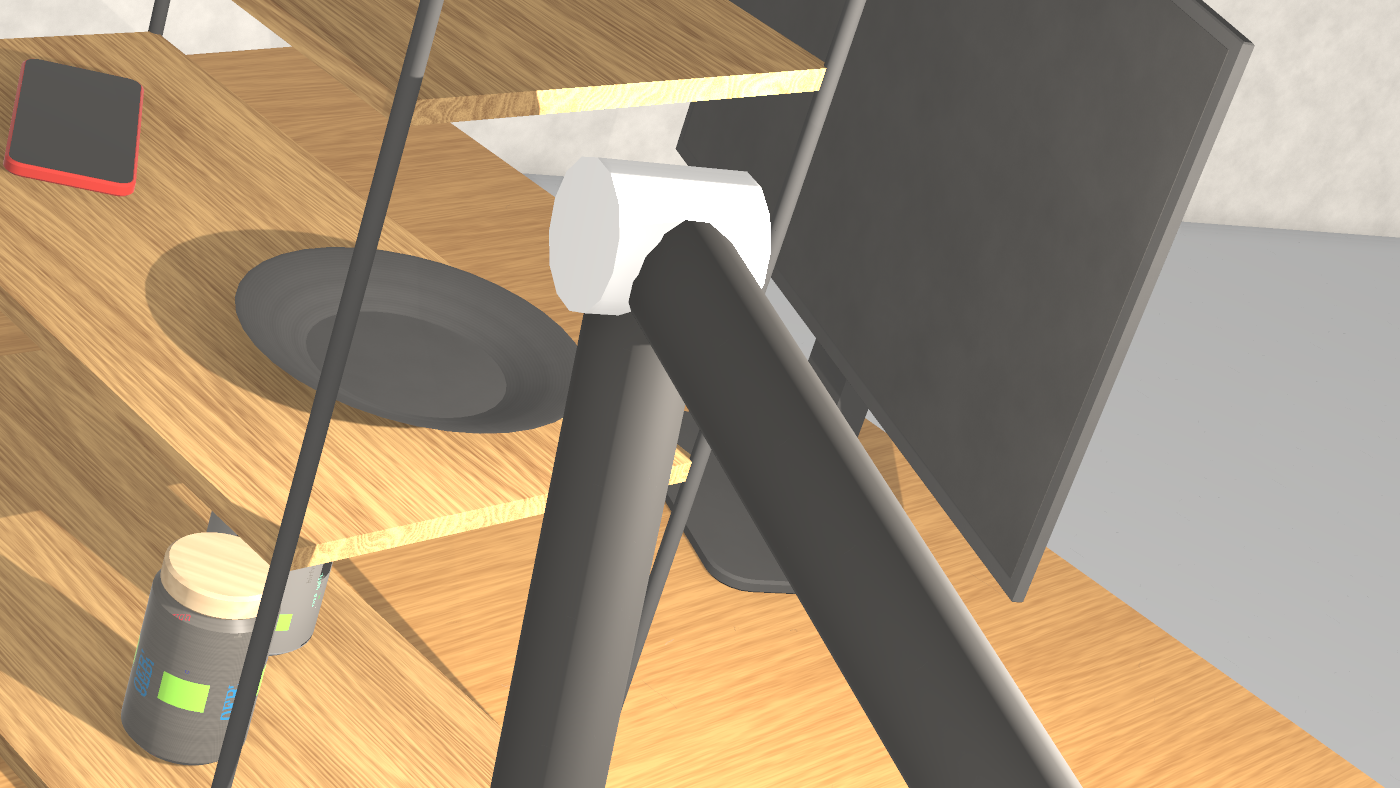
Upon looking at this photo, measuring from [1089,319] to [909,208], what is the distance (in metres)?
0.227

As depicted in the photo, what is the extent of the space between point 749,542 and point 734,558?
2.9cm

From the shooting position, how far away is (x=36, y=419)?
1728mm

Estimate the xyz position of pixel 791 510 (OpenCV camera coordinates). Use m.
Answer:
(0.034, 0.043, 1.010)

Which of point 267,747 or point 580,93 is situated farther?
point 267,747

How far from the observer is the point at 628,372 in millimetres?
1144

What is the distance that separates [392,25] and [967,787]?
1.586ft

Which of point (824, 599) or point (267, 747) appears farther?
point (267, 747)

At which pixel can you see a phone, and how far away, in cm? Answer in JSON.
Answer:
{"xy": [75, 128], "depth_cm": 155.3}

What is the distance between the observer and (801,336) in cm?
437.8

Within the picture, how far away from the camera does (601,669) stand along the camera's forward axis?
118.5 cm

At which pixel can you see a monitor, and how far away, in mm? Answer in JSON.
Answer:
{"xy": [973, 238], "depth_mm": 1712}

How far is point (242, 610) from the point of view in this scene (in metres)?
1.425

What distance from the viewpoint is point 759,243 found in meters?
1.140

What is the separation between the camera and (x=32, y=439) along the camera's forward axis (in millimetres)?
1707

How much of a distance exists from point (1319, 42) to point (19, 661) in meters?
4.138

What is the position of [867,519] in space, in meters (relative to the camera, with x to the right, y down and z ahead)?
(0.061, 0.045, 0.995)

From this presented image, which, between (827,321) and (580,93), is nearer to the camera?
(580,93)

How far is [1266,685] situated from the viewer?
12.566ft
